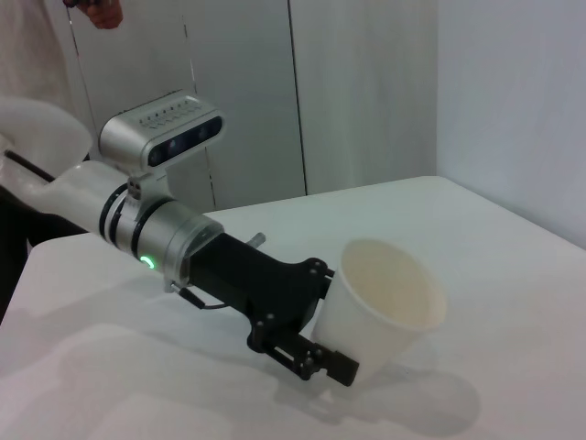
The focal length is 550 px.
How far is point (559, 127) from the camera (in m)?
0.630
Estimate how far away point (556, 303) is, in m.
0.522
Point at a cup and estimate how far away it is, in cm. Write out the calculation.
Pixel: (383, 302)
Edge pixels: (326, 347), (418, 261)
Span in pixels = sqrt((418 - 326)^2 + (347 - 261)^2) = 126 px
True span: about 9.1 cm
Distance = focal length * true span / span in pixels = 550 * 9.1 / 126 = 39.7 cm
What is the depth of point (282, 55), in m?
1.609
